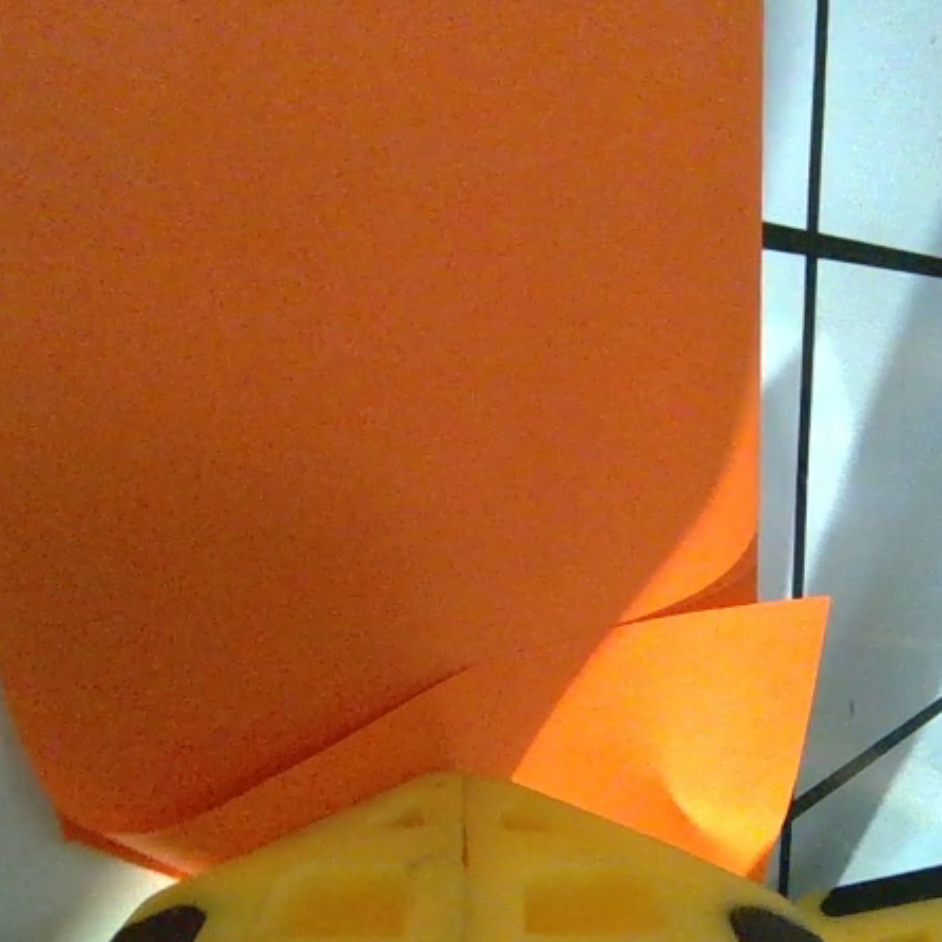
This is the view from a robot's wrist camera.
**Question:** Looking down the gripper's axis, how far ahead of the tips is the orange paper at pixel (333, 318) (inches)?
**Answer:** Approximately 0.3 inches.

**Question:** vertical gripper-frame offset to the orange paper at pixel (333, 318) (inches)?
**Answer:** 2.1 inches up.

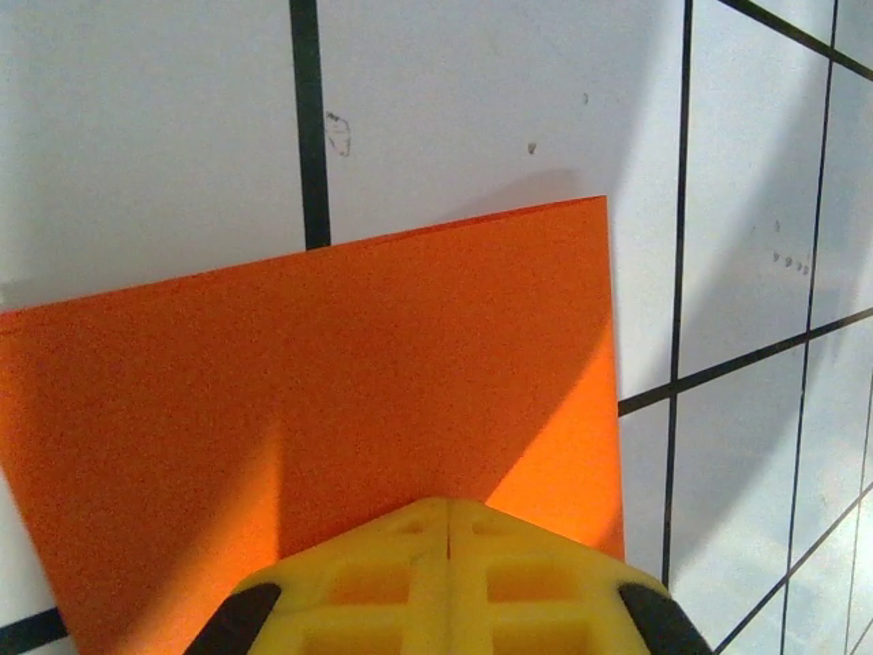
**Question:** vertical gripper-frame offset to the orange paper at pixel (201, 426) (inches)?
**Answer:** 1.3 inches up.

